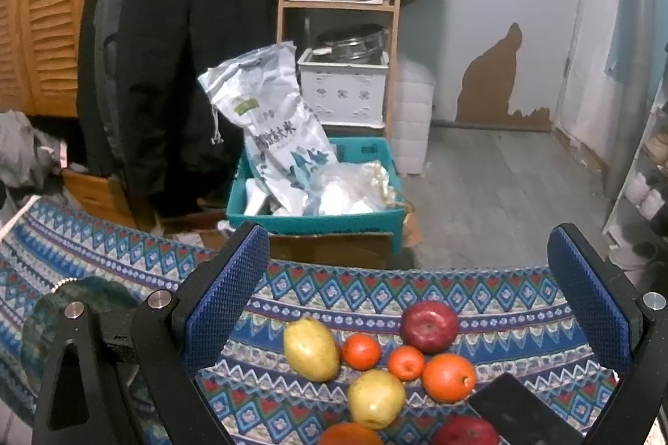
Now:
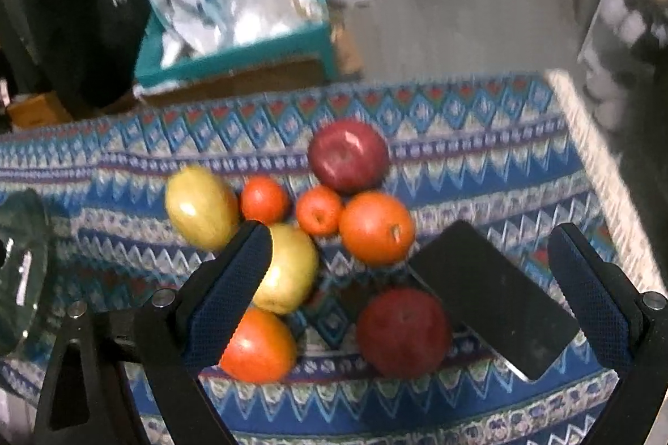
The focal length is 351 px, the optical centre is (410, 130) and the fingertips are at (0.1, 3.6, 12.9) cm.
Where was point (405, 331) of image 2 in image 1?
[471, 441]
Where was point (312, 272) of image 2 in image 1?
[401, 404]
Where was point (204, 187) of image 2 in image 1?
[322, 336]
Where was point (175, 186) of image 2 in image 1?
[297, 332]
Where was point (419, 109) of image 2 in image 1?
[480, 294]
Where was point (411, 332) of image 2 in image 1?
[475, 442]
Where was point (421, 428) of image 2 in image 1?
out of view
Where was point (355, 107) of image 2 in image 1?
[432, 289]
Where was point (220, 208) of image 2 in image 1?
[332, 353]
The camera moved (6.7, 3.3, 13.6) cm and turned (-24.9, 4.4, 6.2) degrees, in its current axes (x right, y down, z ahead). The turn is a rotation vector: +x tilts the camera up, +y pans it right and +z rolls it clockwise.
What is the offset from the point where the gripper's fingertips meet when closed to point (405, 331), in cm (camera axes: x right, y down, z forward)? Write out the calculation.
Match in image 1: (471, 441)
Lens distortion: too large to triangulate
Estimated depth ≈ 20.8 cm
Right of the camera ≈ -0.3 cm
Down from the camera ≈ 13.6 cm
From the fingertips = (right, down, depth) − fingertips = (-0.3, 13.6, 20.8) − (0.1, 3.6, 12.9) = (-0.4, 10.0, 7.9) cm
Is that point where the fingertips would close? no
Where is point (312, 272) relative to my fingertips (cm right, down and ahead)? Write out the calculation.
Match in image 1: (401, 404)
Lens distortion: too large to triangulate
Estimated depth ≈ 25.0 cm
Right of the camera ≈ -7.6 cm
Down from the camera ≈ 11.1 cm
From the fingertips = (right, down, depth) − fingertips = (-7.6, 11.1, 25.0) − (0.1, 3.6, 12.9) = (-7.7, 7.5, 12.1) cm
Is that point where the fingertips would close? no
